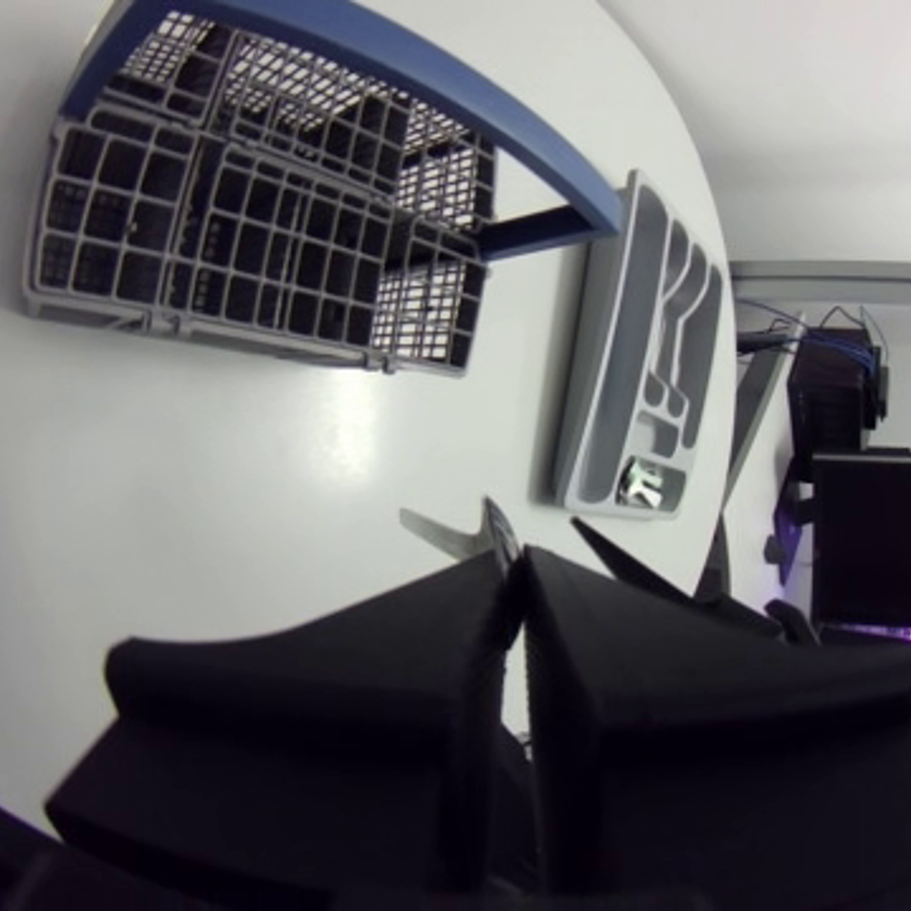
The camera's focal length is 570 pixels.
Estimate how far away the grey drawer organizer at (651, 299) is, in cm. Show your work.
Actual span: about 35.9 cm
Edge pixels: (617, 514), (667, 205)
Span in pixels = sqrt((667 - 617)^2 + (514 - 205)^2) = 313 px
Depth = focal length * actual span / span in pixels = 570 * 35.9 / 313 = 65.4 cm
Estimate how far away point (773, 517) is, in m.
1.325
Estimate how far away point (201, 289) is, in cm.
19.4
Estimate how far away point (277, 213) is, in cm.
21.7
